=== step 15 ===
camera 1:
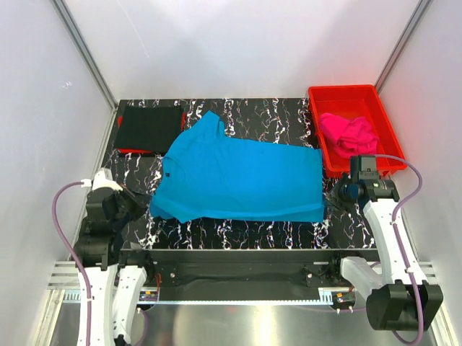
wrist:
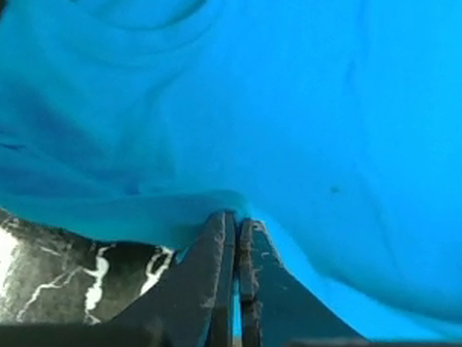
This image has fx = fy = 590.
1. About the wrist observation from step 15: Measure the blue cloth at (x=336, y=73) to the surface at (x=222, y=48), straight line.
10.2 centimetres
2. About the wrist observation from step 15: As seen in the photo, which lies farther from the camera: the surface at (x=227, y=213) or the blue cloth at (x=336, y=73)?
the blue cloth at (x=336, y=73)
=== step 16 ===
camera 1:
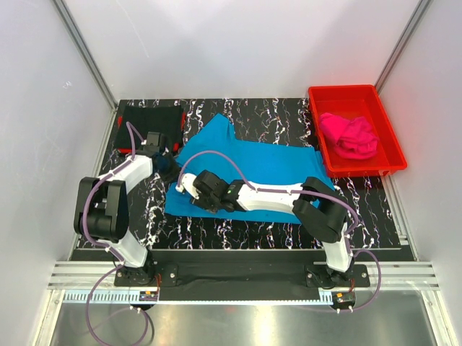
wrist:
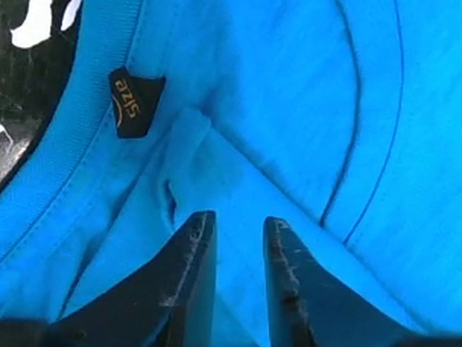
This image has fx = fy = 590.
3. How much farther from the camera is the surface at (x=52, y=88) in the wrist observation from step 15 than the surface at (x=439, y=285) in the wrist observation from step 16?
6.6 centimetres
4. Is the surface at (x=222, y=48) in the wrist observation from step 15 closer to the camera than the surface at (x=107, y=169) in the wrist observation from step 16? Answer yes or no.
no
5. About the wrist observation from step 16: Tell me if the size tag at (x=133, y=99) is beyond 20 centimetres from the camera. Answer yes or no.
no
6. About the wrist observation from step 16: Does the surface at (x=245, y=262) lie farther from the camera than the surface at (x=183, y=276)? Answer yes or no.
yes
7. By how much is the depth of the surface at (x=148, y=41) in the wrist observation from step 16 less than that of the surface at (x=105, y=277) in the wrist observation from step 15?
19.3 centimetres
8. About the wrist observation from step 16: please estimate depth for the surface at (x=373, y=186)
20.2 centimetres
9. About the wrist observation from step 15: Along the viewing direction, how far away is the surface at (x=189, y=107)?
36.4 centimetres
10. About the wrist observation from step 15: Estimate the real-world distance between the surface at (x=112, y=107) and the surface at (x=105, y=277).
9.6 centimetres
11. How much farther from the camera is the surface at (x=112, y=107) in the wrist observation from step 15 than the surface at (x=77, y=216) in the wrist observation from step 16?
16.9 centimetres
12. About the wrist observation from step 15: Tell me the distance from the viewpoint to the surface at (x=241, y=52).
38.7 centimetres
